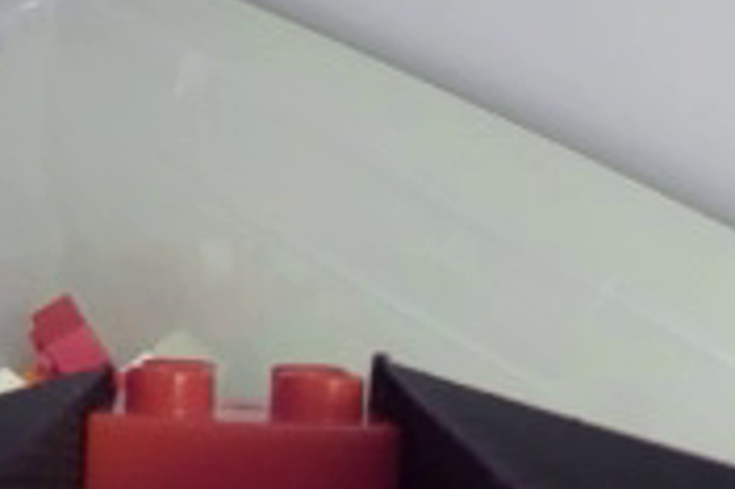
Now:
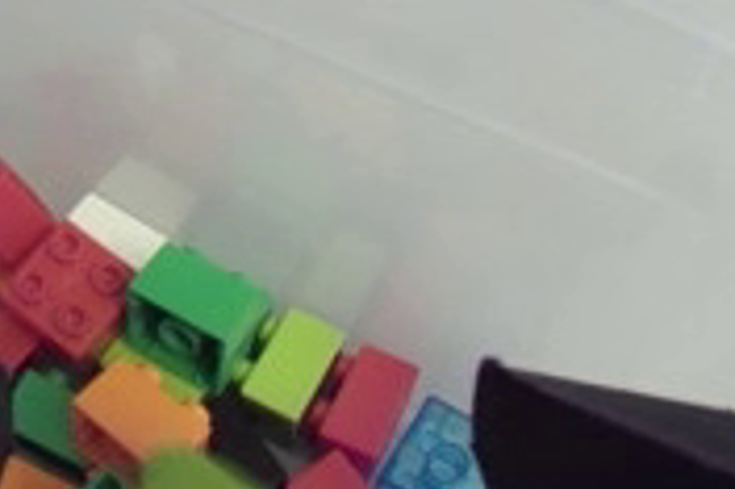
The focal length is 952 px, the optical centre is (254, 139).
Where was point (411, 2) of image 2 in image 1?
[398, 241]
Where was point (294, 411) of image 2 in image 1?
out of view
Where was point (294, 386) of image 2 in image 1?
out of view
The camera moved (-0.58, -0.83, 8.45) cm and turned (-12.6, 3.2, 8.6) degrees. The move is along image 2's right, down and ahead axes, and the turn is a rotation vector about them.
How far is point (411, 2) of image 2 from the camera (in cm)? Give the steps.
Match in image 1: (398, 241)
Lens distortion: small
Without the rotation = (398, 241) rotated by (12.6, -3.2, -8.6) degrees = (342, 13)
Shift in x = 342 - 411 = -69 px
Pixels from centre = 342 - 254 = 88 px
Depth = (focal length · move right - pixels from centre · move ahead) / shift = (952 · (-0.58) - 88 · 8.45) / (-69) = (-552.16 - 743.6) / (-69) = -1295.76 / (-69) = 18.8 cm
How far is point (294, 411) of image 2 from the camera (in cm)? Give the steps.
Match in image 1: out of view, so can't triangulate
Depth by eye ≈ 26.7 cm
